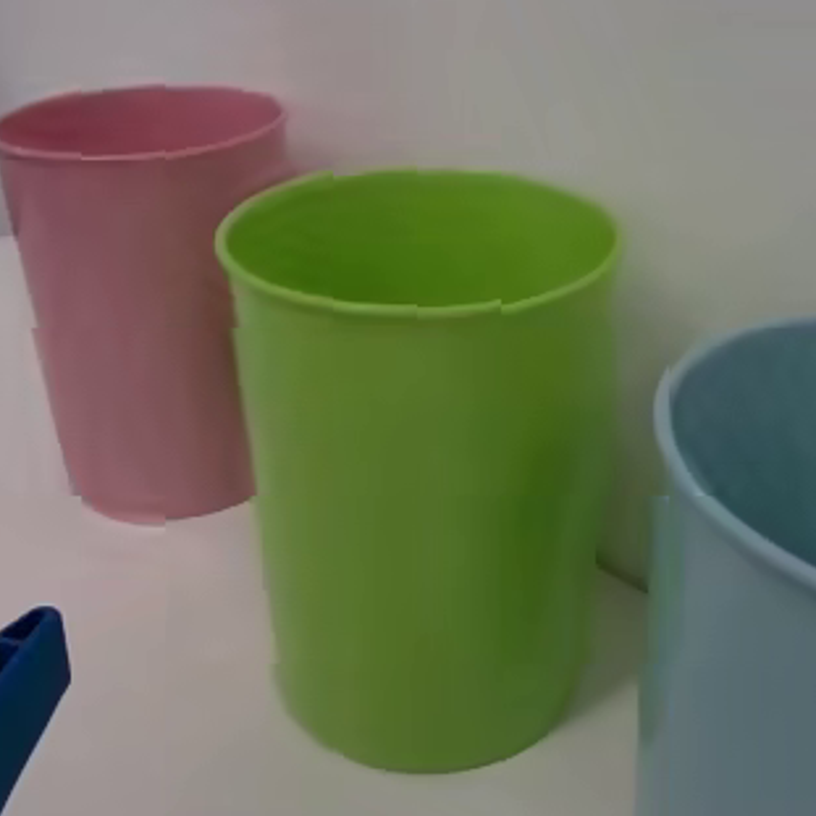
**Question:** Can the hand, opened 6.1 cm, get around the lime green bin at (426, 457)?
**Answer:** No.

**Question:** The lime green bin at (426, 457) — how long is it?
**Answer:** Approx. 26.4 cm.

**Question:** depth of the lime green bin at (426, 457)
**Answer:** Approx. 36.7 cm.

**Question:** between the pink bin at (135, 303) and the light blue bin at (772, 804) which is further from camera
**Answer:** The pink bin.

